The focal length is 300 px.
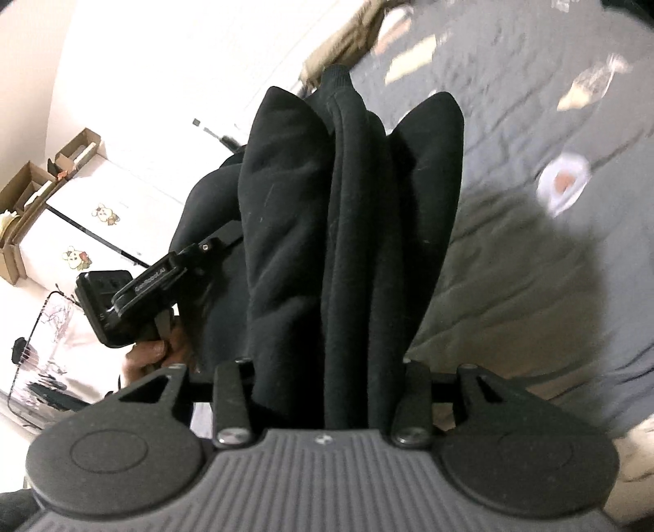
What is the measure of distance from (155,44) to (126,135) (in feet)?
2.762

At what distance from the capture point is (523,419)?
0.054 m

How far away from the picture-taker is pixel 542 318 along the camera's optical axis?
175 mm

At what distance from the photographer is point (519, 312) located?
19.3cm

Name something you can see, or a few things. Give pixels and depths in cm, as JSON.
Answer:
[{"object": "grey quilt", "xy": [531, 266], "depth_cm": 20.1}]

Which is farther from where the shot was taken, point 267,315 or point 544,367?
point 544,367

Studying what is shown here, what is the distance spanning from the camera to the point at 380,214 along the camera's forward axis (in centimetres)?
9.4

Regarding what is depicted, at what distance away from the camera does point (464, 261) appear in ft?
0.845

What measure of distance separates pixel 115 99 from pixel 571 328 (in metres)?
3.021

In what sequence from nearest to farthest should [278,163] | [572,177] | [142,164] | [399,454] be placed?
1. [399,454]
2. [278,163]
3. [572,177]
4. [142,164]

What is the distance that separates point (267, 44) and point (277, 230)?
79.19 inches

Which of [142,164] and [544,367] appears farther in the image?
[142,164]

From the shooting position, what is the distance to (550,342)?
6.39 inches

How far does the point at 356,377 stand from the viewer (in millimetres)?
80

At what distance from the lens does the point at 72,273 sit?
165.3 centimetres

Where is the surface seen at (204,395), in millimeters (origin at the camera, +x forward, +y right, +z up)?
(90, -40, -40)

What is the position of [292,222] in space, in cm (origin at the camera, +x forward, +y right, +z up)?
(11.0, -1.2, 1.9)

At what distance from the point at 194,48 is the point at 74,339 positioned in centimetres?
223.9
